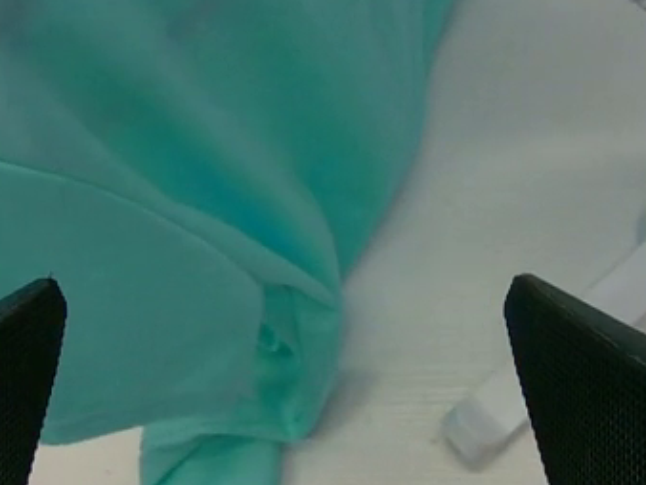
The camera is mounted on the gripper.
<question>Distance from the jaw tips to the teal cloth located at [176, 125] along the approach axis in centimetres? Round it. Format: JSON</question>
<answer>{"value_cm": 12}</answer>
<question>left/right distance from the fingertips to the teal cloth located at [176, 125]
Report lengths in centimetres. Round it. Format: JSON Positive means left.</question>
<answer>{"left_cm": 4}</answer>
